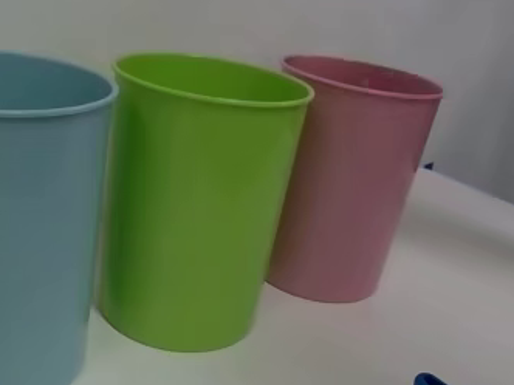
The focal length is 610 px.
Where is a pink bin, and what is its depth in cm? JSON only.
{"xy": [361, 146], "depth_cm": 53.0}
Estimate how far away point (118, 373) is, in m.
0.471
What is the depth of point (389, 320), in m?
0.581
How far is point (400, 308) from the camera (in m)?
0.601
